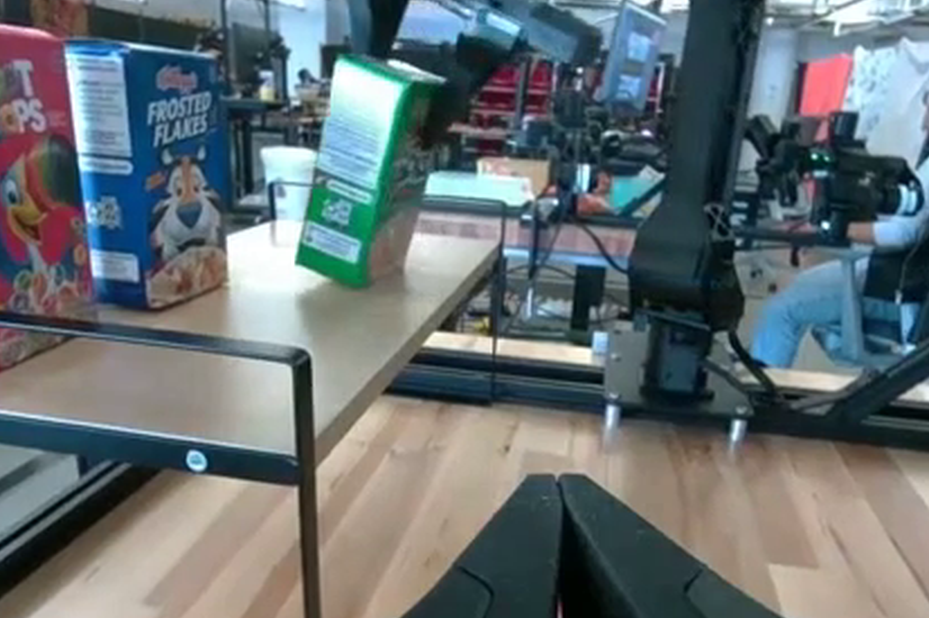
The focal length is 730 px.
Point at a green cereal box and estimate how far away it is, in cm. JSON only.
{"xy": [374, 160], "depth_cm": 40.9}
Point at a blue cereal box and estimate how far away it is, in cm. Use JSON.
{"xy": [145, 88], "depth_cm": 32.4}
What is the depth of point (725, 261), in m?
0.60
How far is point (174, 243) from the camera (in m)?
0.36
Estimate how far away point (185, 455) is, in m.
0.24
